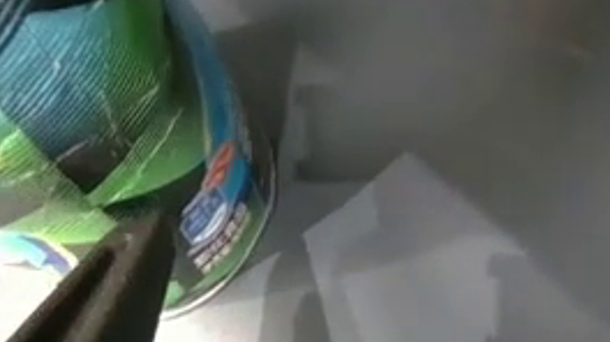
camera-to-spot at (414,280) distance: 19 cm
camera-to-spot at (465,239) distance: 19 cm
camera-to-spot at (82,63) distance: 10 cm
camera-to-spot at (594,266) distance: 19 cm
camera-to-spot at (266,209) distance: 19 cm
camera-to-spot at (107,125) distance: 11 cm
